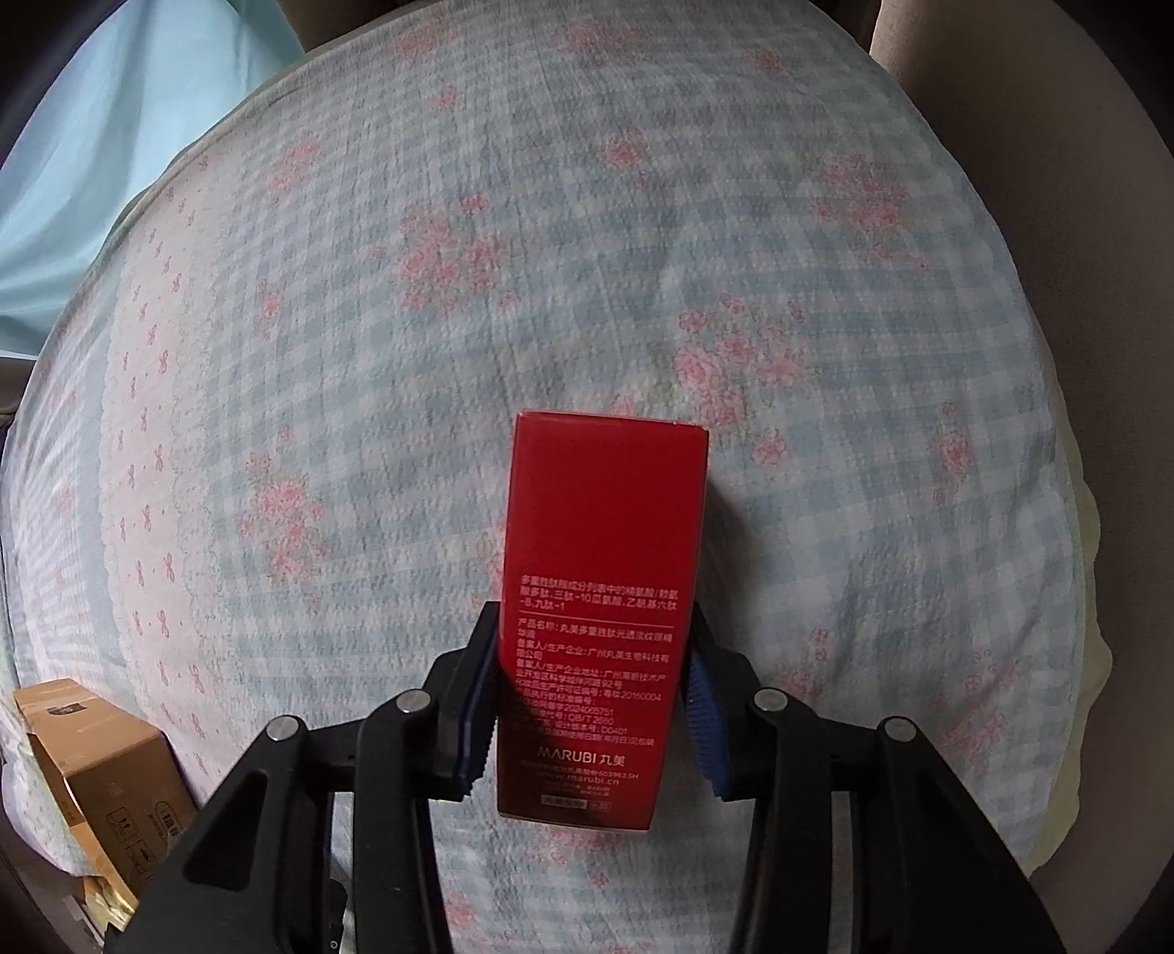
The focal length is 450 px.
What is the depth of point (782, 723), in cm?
6.9
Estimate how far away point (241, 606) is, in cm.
15.6
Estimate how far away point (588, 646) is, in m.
0.09
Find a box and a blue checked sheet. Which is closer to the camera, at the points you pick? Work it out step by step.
Box: pixel (605, 494), depth ≈ 9.0 cm
Blue checked sheet: pixel (478, 213), depth ≈ 14.3 cm
Comparison: 9.0 < 14.3
Answer: box
